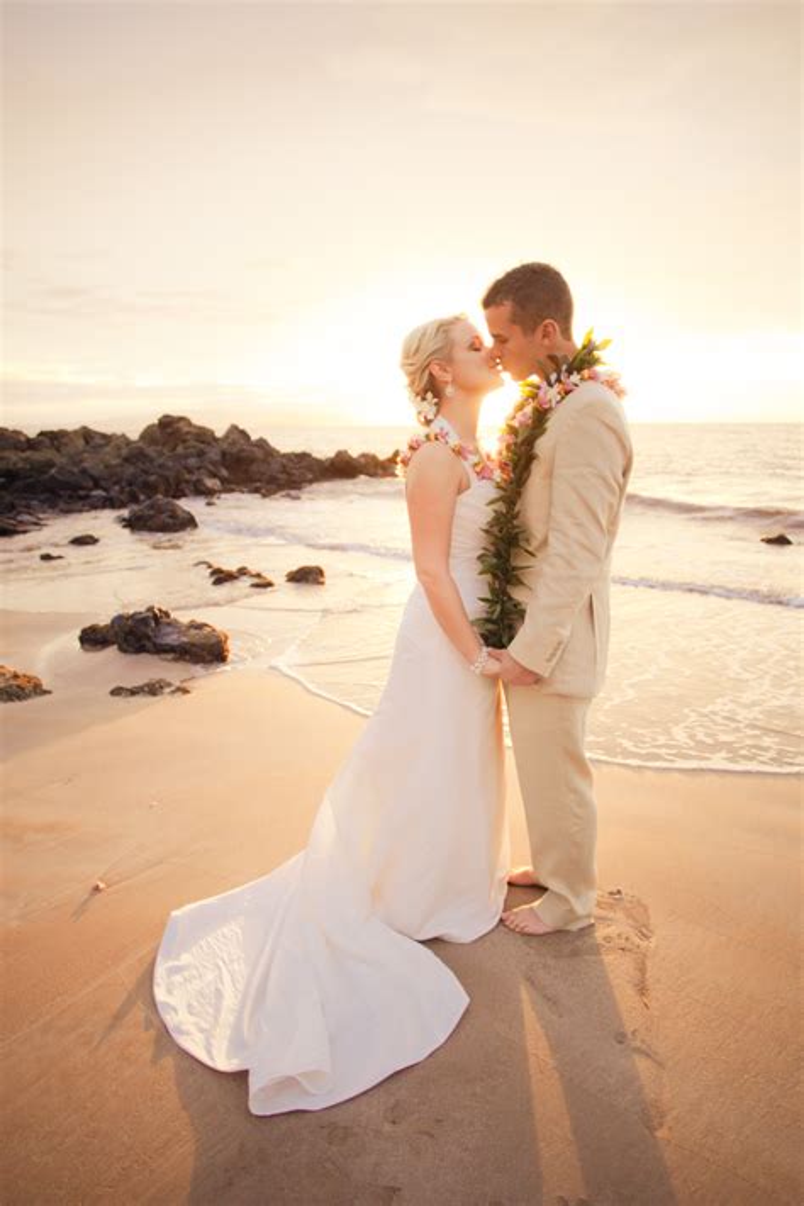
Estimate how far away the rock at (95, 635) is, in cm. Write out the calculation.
Edge pixels: (77, 638), (113, 638)
Real span: about 35.4 cm
Span in pixels = 113 - 77 = 36 px
Focal length: about 780 px
Depth = focal length * real span / span in pixels = 780 * 35.4 / 36 = 767.0 cm
